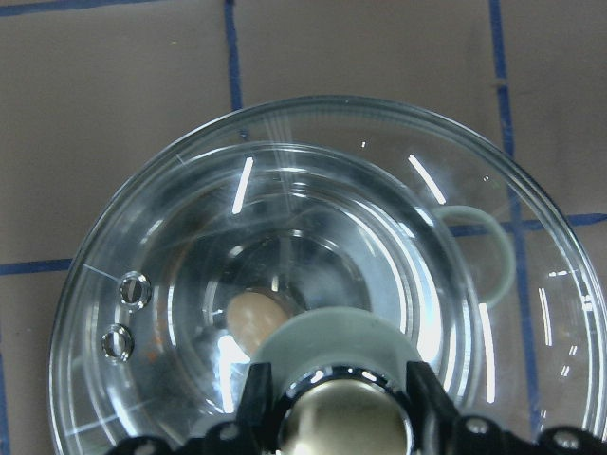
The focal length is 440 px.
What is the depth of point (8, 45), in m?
0.404
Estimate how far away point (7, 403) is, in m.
0.400
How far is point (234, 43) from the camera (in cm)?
40.1
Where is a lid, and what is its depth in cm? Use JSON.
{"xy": [291, 208], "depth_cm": 27.5}
